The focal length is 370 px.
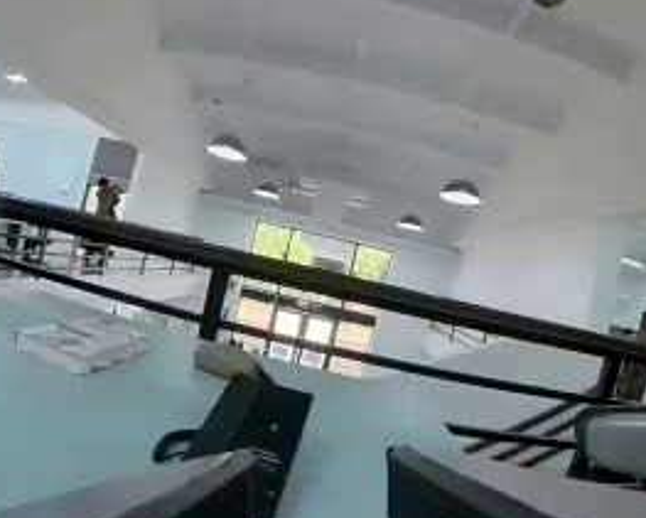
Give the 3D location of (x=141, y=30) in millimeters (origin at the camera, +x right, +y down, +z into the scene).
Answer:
(-2262, -2877, 3976)

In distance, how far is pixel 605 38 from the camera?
8.919 feet

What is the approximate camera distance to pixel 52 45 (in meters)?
2.960

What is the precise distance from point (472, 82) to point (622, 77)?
168.0cm

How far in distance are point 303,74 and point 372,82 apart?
917 mm

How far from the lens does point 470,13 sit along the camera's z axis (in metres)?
3.144

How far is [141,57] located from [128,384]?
502.7 centimetres

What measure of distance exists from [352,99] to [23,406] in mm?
5199

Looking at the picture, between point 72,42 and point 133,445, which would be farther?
point 72,42

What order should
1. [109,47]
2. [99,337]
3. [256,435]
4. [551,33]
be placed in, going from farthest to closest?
[109,47] > [551,33] > [99,337] > [256,435]

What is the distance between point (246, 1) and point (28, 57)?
2339mm

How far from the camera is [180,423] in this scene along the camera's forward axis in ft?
1.697

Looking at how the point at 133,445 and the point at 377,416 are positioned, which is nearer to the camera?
the point at 133,445

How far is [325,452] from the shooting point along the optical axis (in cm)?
54.4

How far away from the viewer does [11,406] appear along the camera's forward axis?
15.82 inches

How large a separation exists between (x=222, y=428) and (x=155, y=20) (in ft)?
17.553

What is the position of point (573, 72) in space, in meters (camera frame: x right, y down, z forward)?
(2.678, -2.026, 3.319)

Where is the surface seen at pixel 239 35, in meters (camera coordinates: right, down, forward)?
(-1.043, -2.817, 4.225)

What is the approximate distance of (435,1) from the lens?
3132mm

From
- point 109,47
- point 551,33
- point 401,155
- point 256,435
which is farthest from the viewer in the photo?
point 401,155

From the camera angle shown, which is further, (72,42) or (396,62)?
(396,62)

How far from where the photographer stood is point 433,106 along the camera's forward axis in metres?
4.645

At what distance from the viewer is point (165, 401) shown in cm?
57.8
